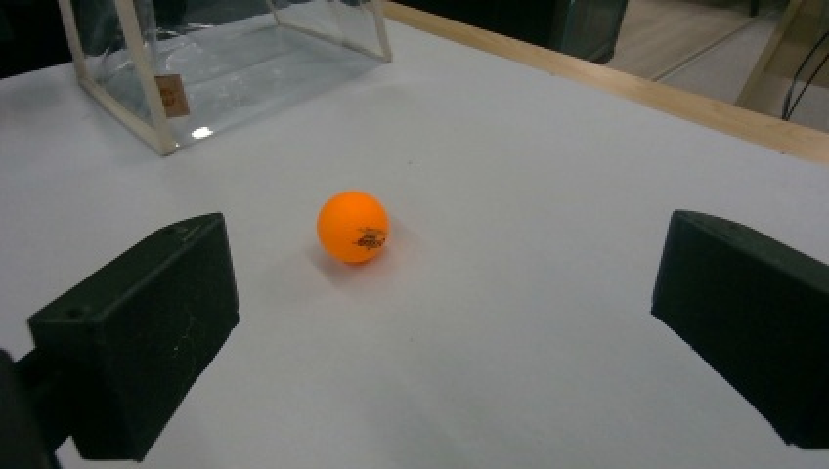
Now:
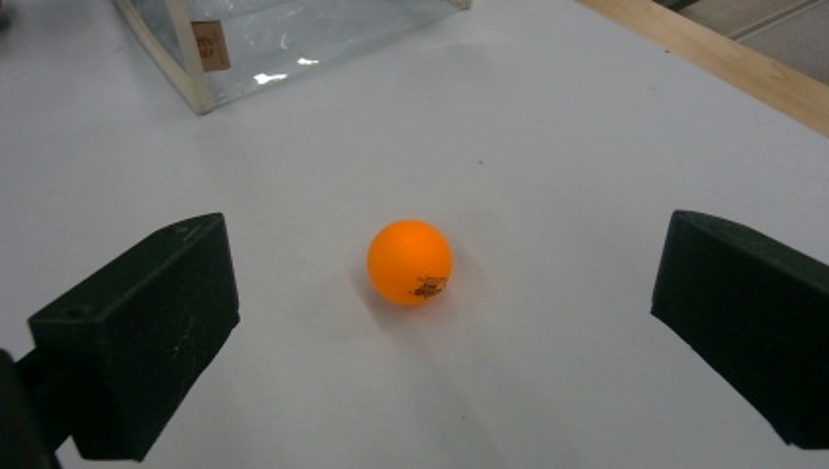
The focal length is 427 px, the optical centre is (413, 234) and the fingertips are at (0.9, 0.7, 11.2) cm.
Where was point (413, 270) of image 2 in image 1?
[355, 223]
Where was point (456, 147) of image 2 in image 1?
[388, 155]
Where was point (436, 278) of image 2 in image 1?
[375, 230]
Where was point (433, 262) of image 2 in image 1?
[371, 218]
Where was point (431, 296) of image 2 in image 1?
[373, 247]
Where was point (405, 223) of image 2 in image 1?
[345, 193]
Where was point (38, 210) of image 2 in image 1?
[17, 240]
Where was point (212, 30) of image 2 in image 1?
[172, 82]
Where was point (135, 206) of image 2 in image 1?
[109, 227]
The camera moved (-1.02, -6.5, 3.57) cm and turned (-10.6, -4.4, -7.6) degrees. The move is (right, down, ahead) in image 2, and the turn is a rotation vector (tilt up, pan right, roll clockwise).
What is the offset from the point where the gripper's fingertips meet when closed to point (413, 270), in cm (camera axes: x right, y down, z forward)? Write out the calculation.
Match in image 1: (355, 223)
Lens distortion: small
Without the rotation = (355, 223) rotated by (10.6, 4.4, 7.6) degrees = (394, 138)
Shift in y = 138 - 270 = -132 px
Pixels from centre = 138 - 234 = -96 px
Depth = (focal length * move down - pixels from centre * move ahead) / shift = (427 * (-6.5) - (-96) * 3.57) / (-132) = (-2775.5 - (-342.72)) / (-132) = -2432.78 / (-132) = 18.4 cm
Right of the camera = (x - centre x) * depth / focal length = (413 - 413) * 18.4 / 427 = 0.0 cm
Down from the camera = (y - centre y) * depth / focal length = (270 - 234) * 18.4 / 427 = 1.6 cm
Offset = (right, down, depth) - fingertips = (0.0, 1.6, 18.4) - (0.9, 0.7, 11.2) = (-0.9, 0.9, 7.2) cm
Would closing now pinch that exact spot? no
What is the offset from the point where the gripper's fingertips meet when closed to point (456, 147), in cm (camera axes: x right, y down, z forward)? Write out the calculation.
Match in image 1: (388, 155)
Lens distortion: small
Without the rotation = (388, 155) rotated by (10.6, 4.4, 7.6) degrees = (437, 69)
Shift in y = 69 - 147 = -78 px
Pixels from centre = 69 - 234 = -165 px
Depth = (focal length * move down - pixels from centre * move ahead) / shift = (427 * (-6.5) - (-165) * 3.57) / (-78) = (-2775.5 - (-589.05)) / (-78) = -2186.45 / (-78) = 28.0 cm
Right of the camera = (x - centre x) * depth / focal length = (456 - 413) * 28.0 / 427 = 2.8 cm
Down from the camera = (y - centre y) * depth / focal length = (147 - 234) * 28.0 / 427 = -5.7 cm
Offset = (right, down, depth) - fingertips = (2.8, -5.7, 28.0) - (0.9, 0.7, 11.2) = (1.9, -6.4, 16.8) cm
Would closing now pinch that exact spot? no
